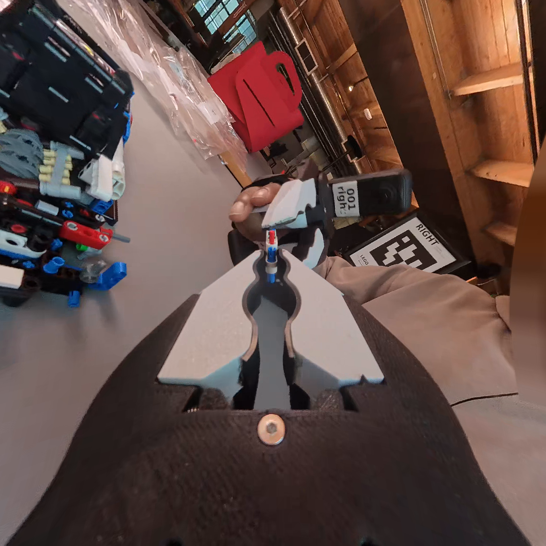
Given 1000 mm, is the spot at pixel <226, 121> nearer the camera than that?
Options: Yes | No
Yes
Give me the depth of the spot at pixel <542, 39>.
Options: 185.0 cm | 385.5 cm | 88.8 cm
185.0 cm
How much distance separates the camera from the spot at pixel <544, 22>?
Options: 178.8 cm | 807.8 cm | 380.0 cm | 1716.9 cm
178.8 cm
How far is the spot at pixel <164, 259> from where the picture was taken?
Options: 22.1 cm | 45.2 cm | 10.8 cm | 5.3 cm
22.1 cm
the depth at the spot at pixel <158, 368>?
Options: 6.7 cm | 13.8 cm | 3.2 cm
6.7 cm
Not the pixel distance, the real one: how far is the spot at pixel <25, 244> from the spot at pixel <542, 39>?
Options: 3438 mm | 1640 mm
3438 mm
